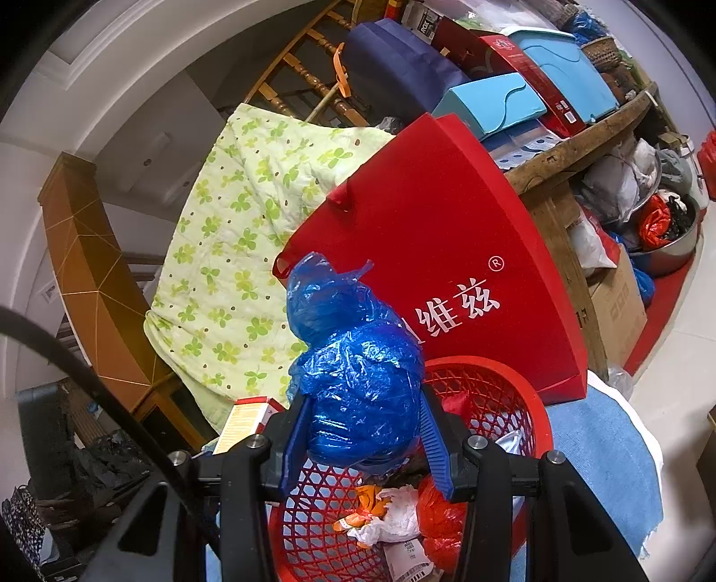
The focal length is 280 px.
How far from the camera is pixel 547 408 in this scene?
0.264 metres

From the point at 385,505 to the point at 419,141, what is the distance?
0.318m

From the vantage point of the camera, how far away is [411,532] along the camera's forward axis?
0.602 feet

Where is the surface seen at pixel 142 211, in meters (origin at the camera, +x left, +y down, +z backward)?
(2.705, -1.262, -2.363)

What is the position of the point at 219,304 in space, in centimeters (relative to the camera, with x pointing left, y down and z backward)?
(68.1, -4.9, -117.4)

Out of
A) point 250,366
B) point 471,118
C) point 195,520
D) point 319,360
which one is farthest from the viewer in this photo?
point 250,366

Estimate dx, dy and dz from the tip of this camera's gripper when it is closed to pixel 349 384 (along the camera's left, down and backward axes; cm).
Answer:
(0.6, -1.0, 2.7)

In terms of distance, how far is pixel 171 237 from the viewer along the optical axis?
3.335 metres

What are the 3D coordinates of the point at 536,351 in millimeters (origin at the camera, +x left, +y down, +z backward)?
(-176, 37, -235)

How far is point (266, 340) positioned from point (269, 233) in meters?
0.486

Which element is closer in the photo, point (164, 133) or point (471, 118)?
point (471, 118)

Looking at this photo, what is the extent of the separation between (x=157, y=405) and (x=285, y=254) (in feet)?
4.177

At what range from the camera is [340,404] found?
0.099 meters

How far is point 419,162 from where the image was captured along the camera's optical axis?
0.636 feet

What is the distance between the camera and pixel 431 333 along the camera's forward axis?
0.277 meters

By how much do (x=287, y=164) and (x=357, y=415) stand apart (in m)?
0.975

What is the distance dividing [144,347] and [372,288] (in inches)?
56.49

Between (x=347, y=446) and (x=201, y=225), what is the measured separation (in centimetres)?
142.3

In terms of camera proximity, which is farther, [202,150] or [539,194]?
[202,150]

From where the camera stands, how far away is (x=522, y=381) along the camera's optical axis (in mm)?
170

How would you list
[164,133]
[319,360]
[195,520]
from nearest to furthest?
[195,520]
[319,360]
[164,133]

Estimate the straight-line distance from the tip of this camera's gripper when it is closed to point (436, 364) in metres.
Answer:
0.152

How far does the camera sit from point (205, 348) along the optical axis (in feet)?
3.804

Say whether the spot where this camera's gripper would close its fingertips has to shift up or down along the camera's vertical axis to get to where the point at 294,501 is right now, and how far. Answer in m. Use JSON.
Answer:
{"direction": "down", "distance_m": 0.148}

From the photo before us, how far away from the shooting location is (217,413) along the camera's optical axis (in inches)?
47.71

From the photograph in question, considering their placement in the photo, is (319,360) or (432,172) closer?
(319,360)

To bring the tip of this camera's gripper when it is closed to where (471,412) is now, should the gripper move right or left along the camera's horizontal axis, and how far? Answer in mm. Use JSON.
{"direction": "right", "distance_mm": 99}
